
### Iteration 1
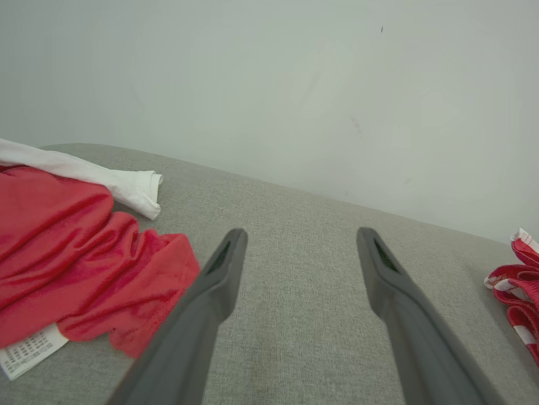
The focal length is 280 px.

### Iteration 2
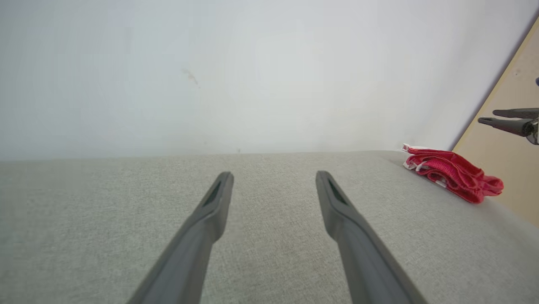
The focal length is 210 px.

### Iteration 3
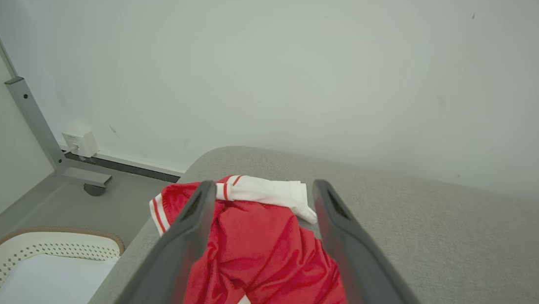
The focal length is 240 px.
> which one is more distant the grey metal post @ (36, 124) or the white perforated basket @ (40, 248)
That would be the grey metal post.
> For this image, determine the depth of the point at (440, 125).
That's 552 mm.
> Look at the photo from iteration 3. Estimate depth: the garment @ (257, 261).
Maybe 233 mm.
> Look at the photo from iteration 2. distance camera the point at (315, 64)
The point at (315, 64) sits about 533 mm away.
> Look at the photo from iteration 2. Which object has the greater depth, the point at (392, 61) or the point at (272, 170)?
the point at (392, 61)
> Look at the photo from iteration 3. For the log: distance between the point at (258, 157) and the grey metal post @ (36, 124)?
I get 716 mm.
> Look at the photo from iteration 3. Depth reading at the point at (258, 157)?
Estimated at 450 mm.
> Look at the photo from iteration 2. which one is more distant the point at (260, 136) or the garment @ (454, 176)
The point at (260, 136), by depth.
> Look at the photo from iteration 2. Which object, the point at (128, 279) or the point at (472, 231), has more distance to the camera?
I'd go with the point at (472, 231).
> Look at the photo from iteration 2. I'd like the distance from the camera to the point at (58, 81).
The point at (58, 81) sits about 333 mm away.
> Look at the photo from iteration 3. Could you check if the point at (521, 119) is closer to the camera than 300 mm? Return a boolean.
false
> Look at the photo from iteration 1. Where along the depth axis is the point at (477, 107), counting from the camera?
Its depth is about 498 mm.
